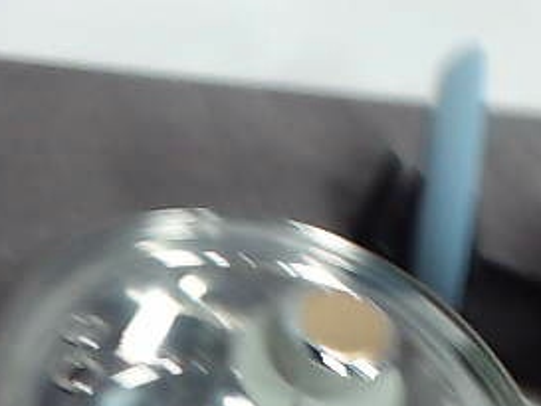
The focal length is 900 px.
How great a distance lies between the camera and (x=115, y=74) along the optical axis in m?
0.802

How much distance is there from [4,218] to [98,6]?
8.99 inches

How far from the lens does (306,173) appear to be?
780 millimetres

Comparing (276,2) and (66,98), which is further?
(276,2)

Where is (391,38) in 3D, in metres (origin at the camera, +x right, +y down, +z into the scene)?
(0.119, -0.162, 0.884)

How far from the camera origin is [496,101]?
99.8 centimetres

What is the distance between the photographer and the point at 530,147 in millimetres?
968

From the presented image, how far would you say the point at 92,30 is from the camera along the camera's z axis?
774 millimetres

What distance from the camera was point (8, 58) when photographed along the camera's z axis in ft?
2.511

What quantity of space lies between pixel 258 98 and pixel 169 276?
43.9 cm

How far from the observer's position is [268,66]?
86.2 cm

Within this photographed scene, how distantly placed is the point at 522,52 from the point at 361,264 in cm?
56.6

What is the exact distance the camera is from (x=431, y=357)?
0.457 m

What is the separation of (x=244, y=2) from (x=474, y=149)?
0.338 metres

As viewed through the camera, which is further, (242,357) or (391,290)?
(391,290)

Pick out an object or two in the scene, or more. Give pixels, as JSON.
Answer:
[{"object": "glass lid", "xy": [236, 393]}]

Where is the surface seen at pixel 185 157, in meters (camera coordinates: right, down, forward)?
(-0.069, -0.037, 0.736)

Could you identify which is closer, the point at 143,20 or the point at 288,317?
the point at 288,317
